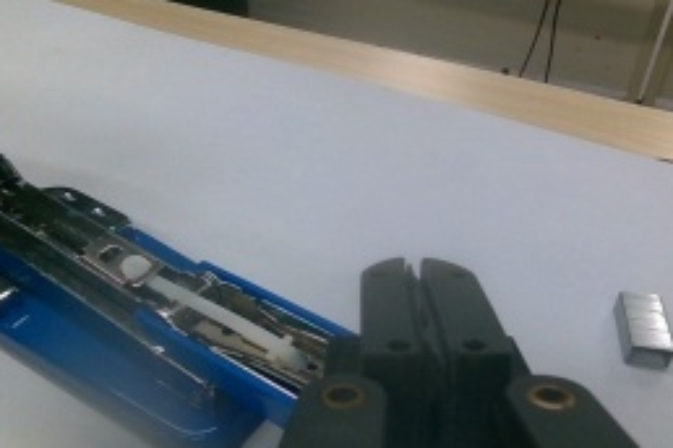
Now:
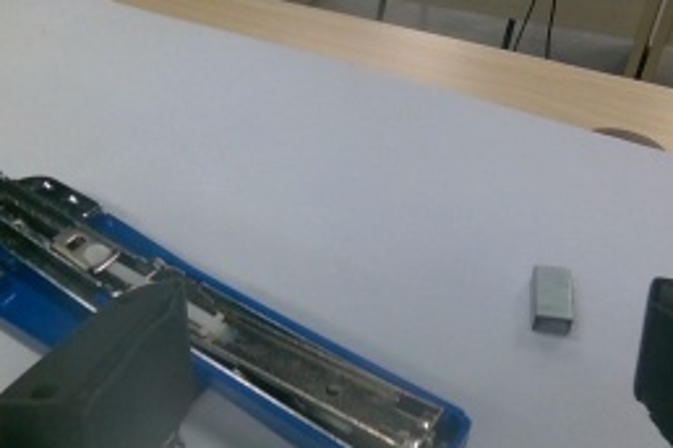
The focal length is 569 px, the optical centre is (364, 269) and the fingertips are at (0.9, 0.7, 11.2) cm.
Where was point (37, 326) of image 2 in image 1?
[56, 351]
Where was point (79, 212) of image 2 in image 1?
[107, 224]
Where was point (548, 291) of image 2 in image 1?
[640, 319]
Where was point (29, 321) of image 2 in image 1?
[47, 345]
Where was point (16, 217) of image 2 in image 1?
[38, 227]
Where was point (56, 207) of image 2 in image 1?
[84, 216]
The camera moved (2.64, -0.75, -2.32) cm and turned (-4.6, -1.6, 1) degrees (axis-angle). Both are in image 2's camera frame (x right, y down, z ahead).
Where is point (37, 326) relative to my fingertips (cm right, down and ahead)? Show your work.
Match in image 1: (56, 351)
Lens distortion: small
Without the rotation = (56, 351) rotated by (4.6, 1.6, -1) degrees = (80, 309)
Shift in x = 80 − 37 = 43 px
Pixels from centre = 80 − 364 = -284 px
Depth = (focal length × move right − pixels from centre × move ahead) / shift = (569 × 2.64 − (-284) × (-2.32)) / 43 = (1502.16 − 658.88) / 43 = 843.28 / 43 = 19.6 cm
Right of the camera = (x − centre x) × depth / focal length = (37 − 364) × 19.6 / 569 = -11.3 cm
Down from the camera = (y − centre y) × depth / focal length = (326 − 269) × 19.6 / 569 = 2.0 cm
Offset = (right, down, depth) − fingertips = (-11.3, 2.0, 19.6) − (0.9, 0.7, 11.2) = (-12.2, 1.3, 8.4) cm
Between the fingers? no
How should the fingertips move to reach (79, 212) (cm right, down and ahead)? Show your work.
Match in image 1: (107, 224)
Lens distortion: small
Without the rotation = (107, 224) rotated by (4.6, 1.6, -1) degrees = (122, 183)
Shift in x = 122 − 79 = 43 px
Pixels from centre = 122 − 364 = -242 px
Depth = (focal length × move right − pixels from centre × move ahead) / shift = (569 × 2.64 − (-242) × (-2.32)) / 43 = (1502.16 − 561.44) / 43 = 940.72 / 43 = 21.9 cm
Right of the camera = (x − centre x) × depth / focal length = (79 − 364) × 21.9 / 569 = -11.0 cm
Down from the camera = (y − centre y) × depth / focal length = (212 − 269) × 21.9 / 569 = -2.2 cm
Offset = (right, down, depth) − fingertips = (-11.0, -2.2, 21.9) − (0.9, 0.7, 11.2) = (-11.9, -2.9, 10.7) cm
Between the fingers? no
